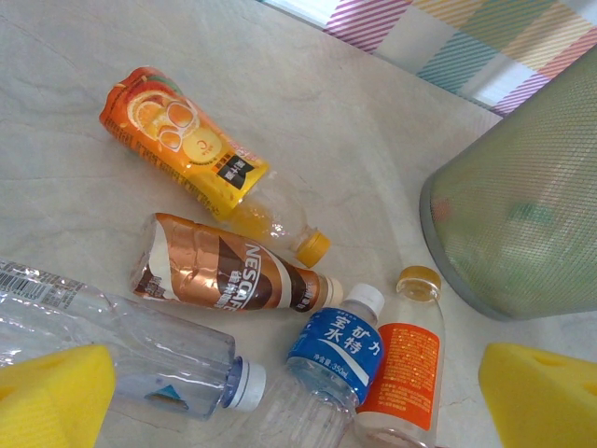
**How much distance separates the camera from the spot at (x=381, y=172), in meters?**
approximately 0.441 meters

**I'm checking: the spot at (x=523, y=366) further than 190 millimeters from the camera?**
no

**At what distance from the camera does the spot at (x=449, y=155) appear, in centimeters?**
approximately 51.9 centimeters

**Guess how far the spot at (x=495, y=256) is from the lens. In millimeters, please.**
approximately 358 millimeters

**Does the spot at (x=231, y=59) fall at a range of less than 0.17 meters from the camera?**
no

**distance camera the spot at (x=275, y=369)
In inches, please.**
approximately 11.3 inches

